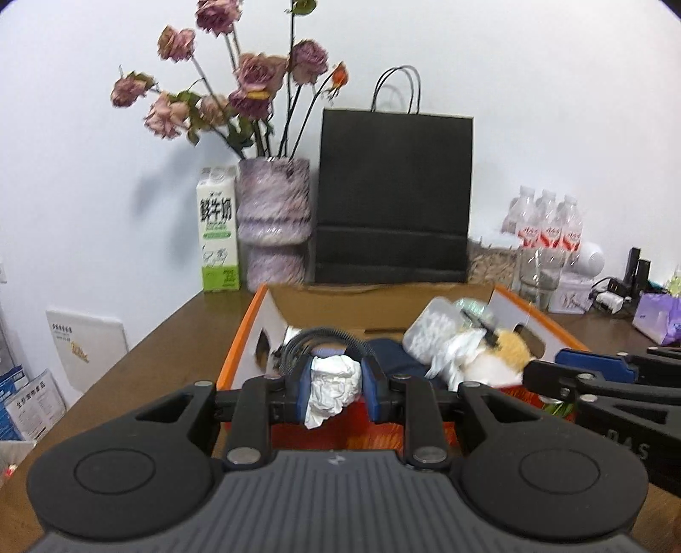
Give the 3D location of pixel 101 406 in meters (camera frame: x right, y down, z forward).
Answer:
(-0.247, 0.127, 0.245)

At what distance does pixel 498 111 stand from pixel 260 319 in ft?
1.970

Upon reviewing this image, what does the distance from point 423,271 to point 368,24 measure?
51.5 centimetres

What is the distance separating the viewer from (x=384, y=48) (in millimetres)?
499

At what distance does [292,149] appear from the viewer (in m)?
0.574

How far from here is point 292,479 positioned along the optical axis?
0.052 meters

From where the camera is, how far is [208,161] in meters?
0.604

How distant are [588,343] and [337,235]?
458 mm

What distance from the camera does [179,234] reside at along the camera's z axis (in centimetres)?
65.8

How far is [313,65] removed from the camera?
1.225 ft

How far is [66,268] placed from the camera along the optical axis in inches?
27.97

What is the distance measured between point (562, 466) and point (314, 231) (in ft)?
1.809

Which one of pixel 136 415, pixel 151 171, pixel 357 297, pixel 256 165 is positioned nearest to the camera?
pixel 136 415

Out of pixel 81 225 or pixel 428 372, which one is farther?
pixel 81 225

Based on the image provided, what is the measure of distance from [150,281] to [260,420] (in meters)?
0.774

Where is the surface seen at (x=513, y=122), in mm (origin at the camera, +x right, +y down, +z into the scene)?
(364, -338, 525)

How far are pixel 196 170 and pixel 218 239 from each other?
198mm

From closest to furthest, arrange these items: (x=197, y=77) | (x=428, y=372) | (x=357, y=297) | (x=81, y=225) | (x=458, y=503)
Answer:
(x=458, y=503)
(x=428, y=372)
(x=357, y=297)
(x=197, y=77)
(x=81, y=225)

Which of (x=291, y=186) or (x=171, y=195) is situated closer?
(x=291, y=186)

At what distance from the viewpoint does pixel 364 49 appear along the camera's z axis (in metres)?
0.503

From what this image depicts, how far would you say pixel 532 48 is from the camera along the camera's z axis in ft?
1.496

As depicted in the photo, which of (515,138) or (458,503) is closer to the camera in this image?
(458,503)

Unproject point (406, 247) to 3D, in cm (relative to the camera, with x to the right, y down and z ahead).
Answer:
(11.4, -6.1, 51.8)
